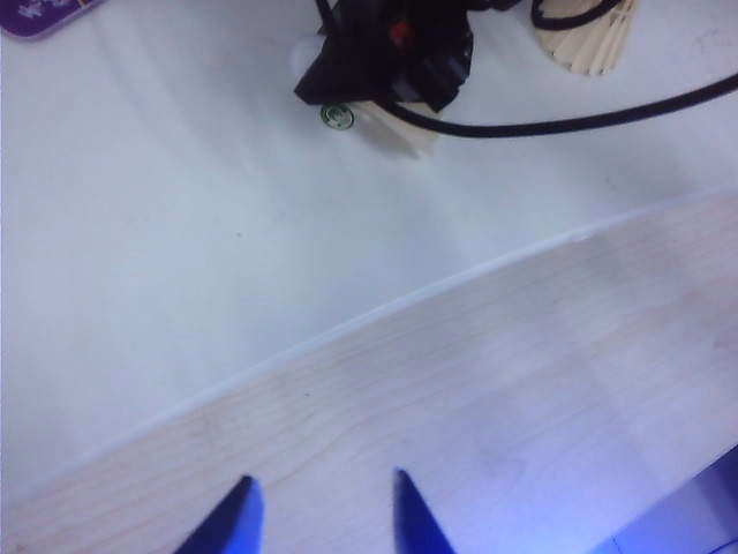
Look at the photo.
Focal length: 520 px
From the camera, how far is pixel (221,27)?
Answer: 0.278 meters.
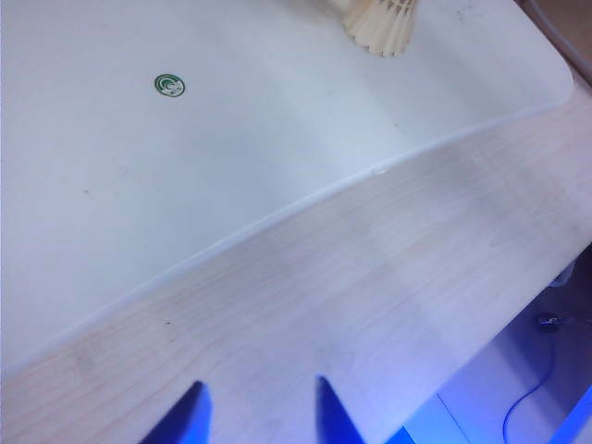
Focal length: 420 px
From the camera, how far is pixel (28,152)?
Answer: 0.216 meters.
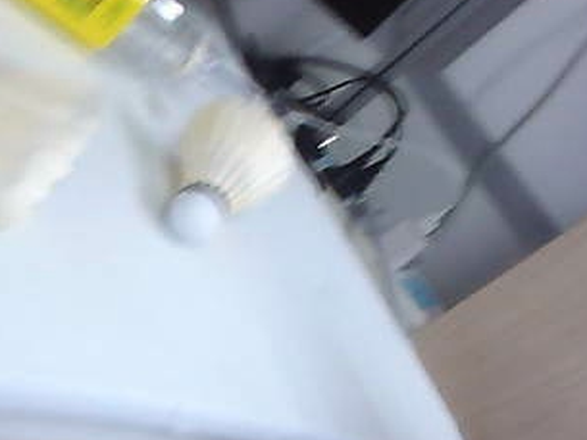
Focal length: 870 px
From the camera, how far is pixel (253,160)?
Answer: 0.445 meters.
